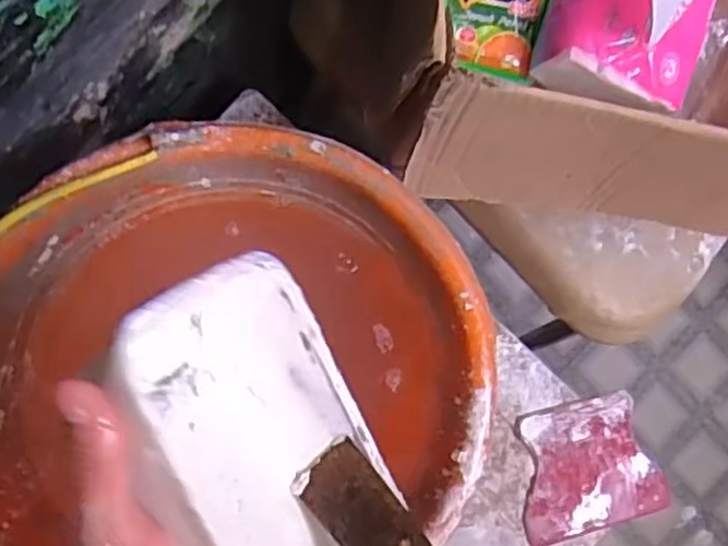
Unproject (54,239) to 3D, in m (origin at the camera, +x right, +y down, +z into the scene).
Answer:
(-0.163, -0.016, 0.403)

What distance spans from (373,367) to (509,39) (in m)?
0.250

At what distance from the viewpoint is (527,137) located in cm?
39.8

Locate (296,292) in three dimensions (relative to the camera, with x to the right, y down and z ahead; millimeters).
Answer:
(-29, 9, 332)

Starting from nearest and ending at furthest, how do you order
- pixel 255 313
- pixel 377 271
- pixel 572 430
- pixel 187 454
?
pixel 187 454 < pixel 255 313 < pixel 377 271 < pixel 572 430

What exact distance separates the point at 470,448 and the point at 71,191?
0.242 m

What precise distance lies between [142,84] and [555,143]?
0.894ft

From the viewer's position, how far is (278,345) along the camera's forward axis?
337mm

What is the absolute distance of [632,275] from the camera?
1.798 ft

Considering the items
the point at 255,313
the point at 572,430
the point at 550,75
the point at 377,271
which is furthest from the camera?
the point at 572,430

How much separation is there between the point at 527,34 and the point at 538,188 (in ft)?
0.442

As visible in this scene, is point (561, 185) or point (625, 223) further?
point (625, 223)

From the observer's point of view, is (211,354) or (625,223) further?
(625,223)

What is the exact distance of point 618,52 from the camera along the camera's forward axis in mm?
485

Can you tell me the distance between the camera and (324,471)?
34.0 centimetres

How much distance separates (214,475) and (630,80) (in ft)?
1.209

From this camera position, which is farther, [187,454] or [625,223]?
[625,223]

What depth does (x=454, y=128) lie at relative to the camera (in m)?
0.398

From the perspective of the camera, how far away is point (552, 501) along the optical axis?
58.1cm

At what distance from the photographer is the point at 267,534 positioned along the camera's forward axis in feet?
1.049

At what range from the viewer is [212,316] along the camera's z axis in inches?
13.12

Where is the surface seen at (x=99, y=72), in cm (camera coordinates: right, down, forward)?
(-15.3, -11.5, 45.1)

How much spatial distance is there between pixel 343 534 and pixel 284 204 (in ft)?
0.661
